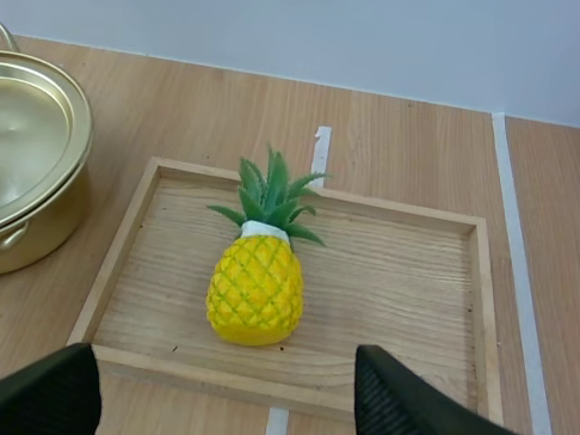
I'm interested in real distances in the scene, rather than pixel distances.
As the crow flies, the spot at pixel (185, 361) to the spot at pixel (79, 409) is 19 cm.
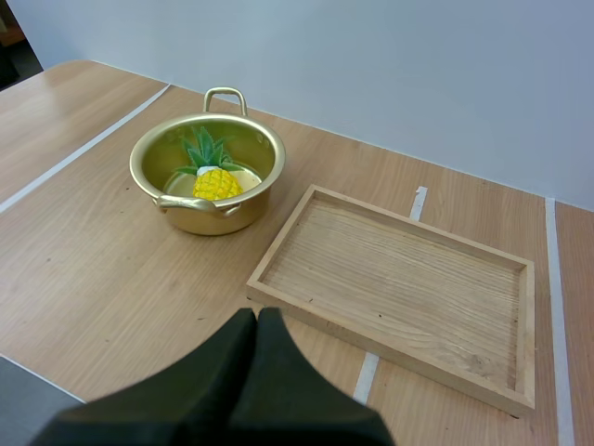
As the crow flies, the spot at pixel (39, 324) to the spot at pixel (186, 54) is 44 cm.
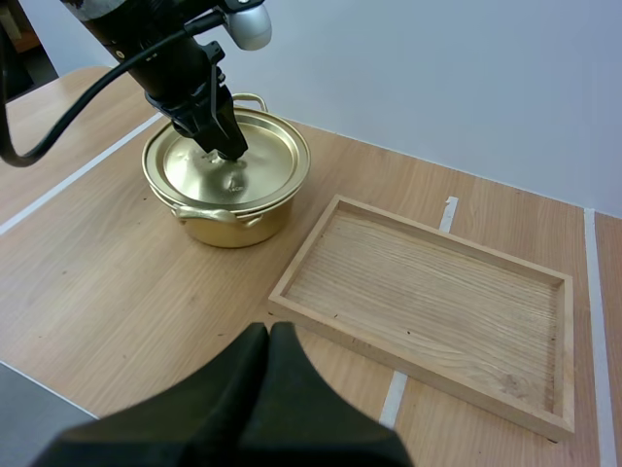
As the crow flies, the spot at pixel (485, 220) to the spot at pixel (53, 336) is 47 cm.
